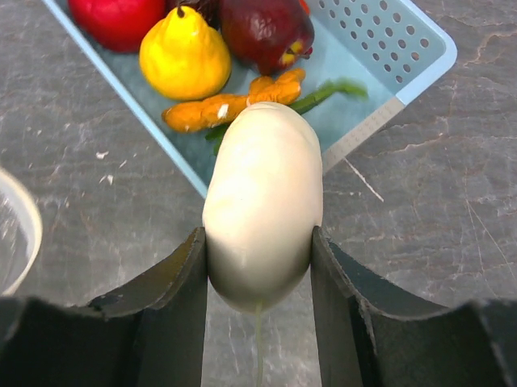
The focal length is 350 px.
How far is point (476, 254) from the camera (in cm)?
29.4
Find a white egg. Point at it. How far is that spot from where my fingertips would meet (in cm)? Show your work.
Where the fingertips would meet: pixel (261, 234), depth ≈ 15.0 cm
White egg: pixel (264, 185), depth ≈ 13.8 cm
Ahead = object depth − fingertip depth = 13.8 − 15.0 = -1.2 cm
Right of the fingertips ≈ 0.1 cm
Down from the fingertips ≈ -2.0 cm
Total distance = √(ahead² + right² + down²) = √((-1.2)² + 0.1² + (-2.0)²) = 2.3 cm
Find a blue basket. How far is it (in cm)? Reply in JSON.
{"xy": [409, 48], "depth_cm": 27.4}
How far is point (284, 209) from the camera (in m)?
0.135
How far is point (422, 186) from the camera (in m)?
0.309
